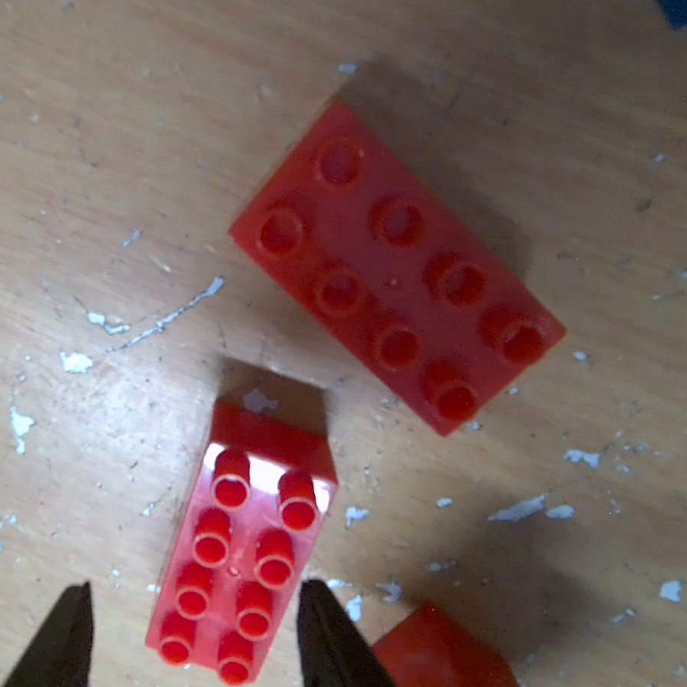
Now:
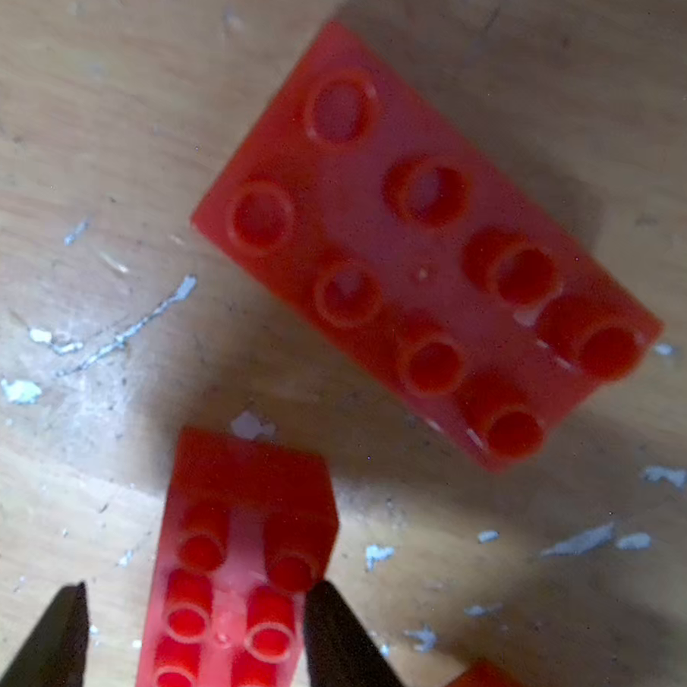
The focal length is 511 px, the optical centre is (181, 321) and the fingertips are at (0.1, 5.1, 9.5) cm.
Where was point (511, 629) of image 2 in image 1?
[462, 585]
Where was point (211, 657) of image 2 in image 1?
[222, 587]
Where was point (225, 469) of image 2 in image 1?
[239, 433]
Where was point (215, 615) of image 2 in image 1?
[231, 549]
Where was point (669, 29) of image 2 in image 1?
[579, 119]
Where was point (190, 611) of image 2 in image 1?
[214, 540]
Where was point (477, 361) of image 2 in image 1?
[431, 347]
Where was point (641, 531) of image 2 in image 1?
[565, 503]
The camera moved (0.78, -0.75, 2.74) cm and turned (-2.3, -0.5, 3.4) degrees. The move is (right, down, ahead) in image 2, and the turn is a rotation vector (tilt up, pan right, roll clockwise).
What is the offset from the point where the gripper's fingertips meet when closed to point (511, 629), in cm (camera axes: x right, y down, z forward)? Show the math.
Match in image 1: (462, 585)
Lens distortion: small
Corrected for the turn = (462, 585) rotated by (2.3, 0.5, -3.4) degrees = (477, 544)
Parallax in y = 544 − 629 = -85 px
Pixels from centre = 544 − 321 = 223 px
Depth = (focal length × move down − pixels from centre × move ahead) ÷ parallax = (511 × (-0.75) − 223 × 2.74) ÷ (-85) = (-383.25 − 611.02) ÷ (-85) = -994.27 ÷ (-85) = 11.7 cm
Right of the camera ≈ 7.6 cm
Down from the camera ≈ 6.6 cm
From the fingertips = (right, down, depth) − fingertips = (7.6, 6.6, 11.7) − (0.1, 5.1, 9.5) = (7.5, 1.5, 2.2) cm
Between the fingers? no
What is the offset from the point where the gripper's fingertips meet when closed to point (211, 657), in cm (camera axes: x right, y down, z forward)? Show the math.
Match in image 1: (222, 587)
Lens distortion: small
Corrected for the turn = (222, 587) rotated by (2.3, 0.5, -3.4) degrees = (240, 559)
Parallax in y = 559 − 657 = -98 px
Pixels from centre = 559 − 321 = 238 px
Depth = (focal length × move down − pixels from centre × move ahead) ÷ parallax = (511 × (-0.75) − 238 × 2.74) ÷ (-98) = (-383.25 − 652.12) ÷ (-98) = -1035.37 ÷ (-98) = 10.6 cm
Right of the camera ≈ 0.6 cm
Down from the camera ≈ 6.5 cm
From the fingertips = (right, down, depth) − fingertips = (0.6, 6.5, 10.6) − (0.1, 5.1, 9.5) = (0.5, 1.4, 1.1) cm
Between the fingers? maybe
